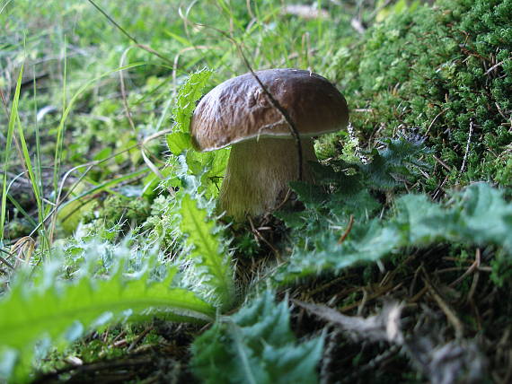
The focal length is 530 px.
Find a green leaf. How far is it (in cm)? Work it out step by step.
Position in the image: (207, 254)
Edge pixels: (186, 195), (227, 309)
Apparent size = sqrt((227 - 186)^2 + (309 - 195)^2) = 121 px
Real size: about 6.3 cm
Distance from the camera = focal length * real size / apparent size = 530 * 6.3 / 121 = 27.6 cm
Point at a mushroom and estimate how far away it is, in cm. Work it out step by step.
Position in the image: (266, 133)
Edge pixels: (219, 206), (314, 74)
Apparent size = sqrt((314 - 219)^2 + (206 - 74)^2) = 163 px
Real size: about 9.9 cm
Distance from the camera = focal length * real size / apparent size = 530 * 9.9 / 163 = 32.2 cm
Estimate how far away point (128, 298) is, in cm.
24.3
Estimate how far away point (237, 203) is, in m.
0.350
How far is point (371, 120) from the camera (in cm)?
43.3
